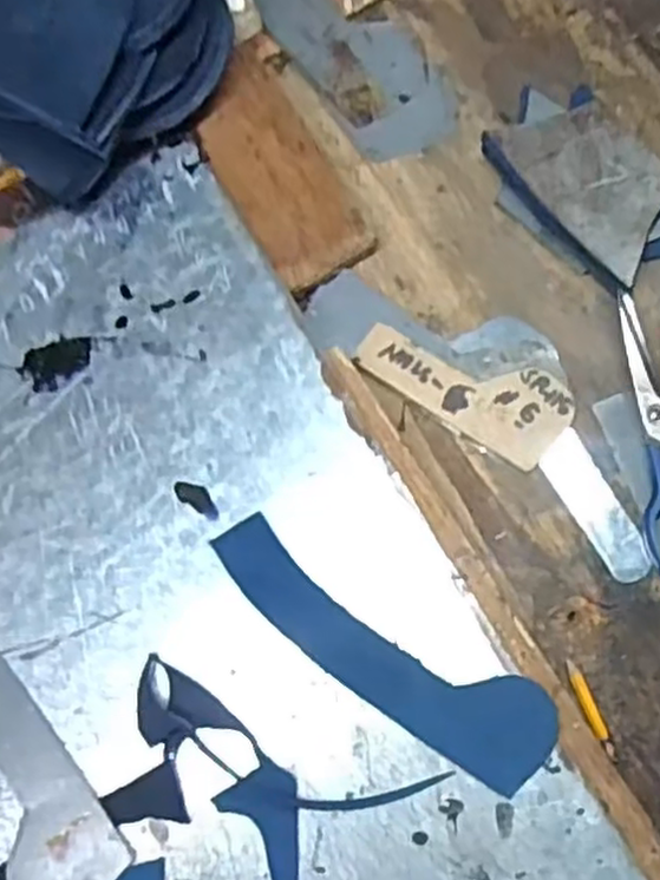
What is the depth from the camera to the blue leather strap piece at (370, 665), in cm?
43.9
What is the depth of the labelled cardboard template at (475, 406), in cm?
48.1
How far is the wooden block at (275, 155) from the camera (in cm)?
48.7
